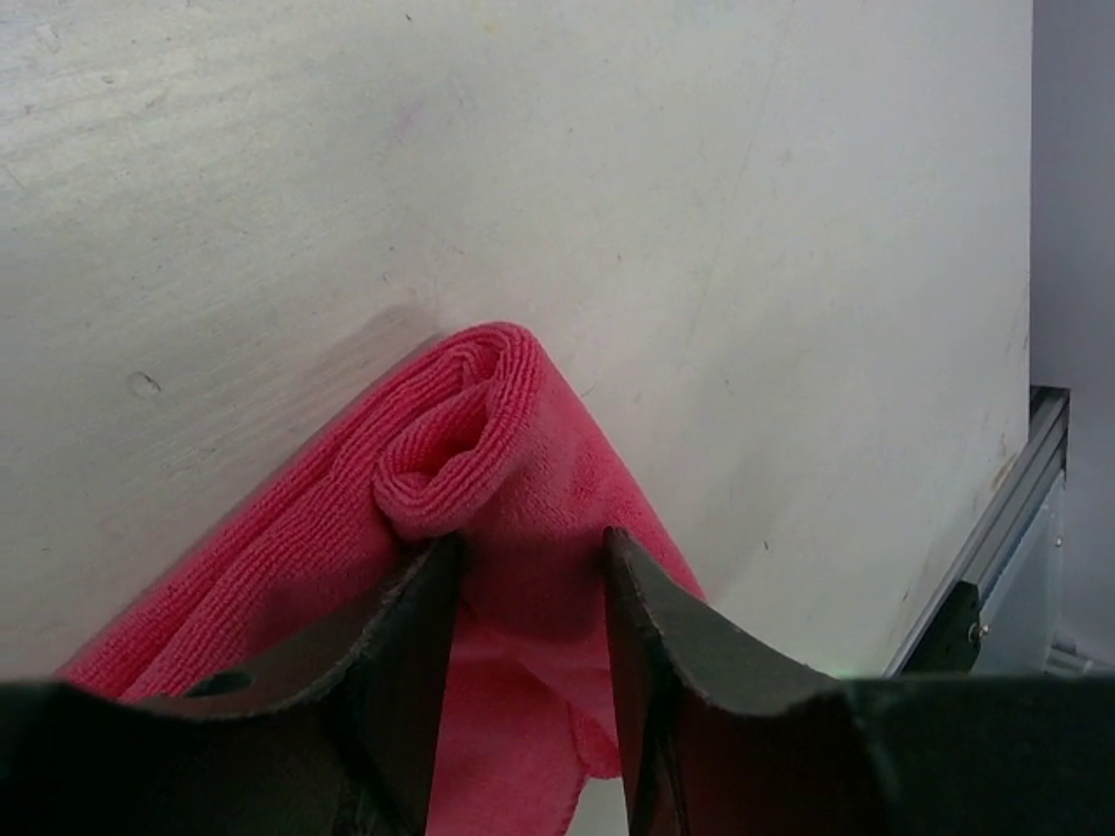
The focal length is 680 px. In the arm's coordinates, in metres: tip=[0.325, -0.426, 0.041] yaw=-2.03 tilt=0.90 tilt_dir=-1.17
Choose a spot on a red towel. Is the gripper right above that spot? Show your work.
Red towel: at (478, 443)
Spot straight below the gripper: (531, 535)
Gap right in the image: about -0.012 m
Gap up in the image: about 0.021 m
Image right, in the arm's axes = (cos(yaw), sin(yaw)) = (cos(-2.03), sin(-2.03)) = (-0.443, -0.896)
Image up, in the arm's axes = (-sin(yaw), cos(yaw)) = (0.896, -0.443)
Move = gap right * image right + gap up * image up = -0.012 * (-0.443, -0.896) + 0.021 * (0.896, -0.443) = (0.024, 0.001) m
Goal = tip + move = (0.325, -0.426) + (0.024, 0.001) = (0.349, -0.425) m
Distance to move = sqrt(0.024^2 + 0.001^2) = 0.024 m
Lined up (within 0.02 m)? 0.024 >= 0.02, so no
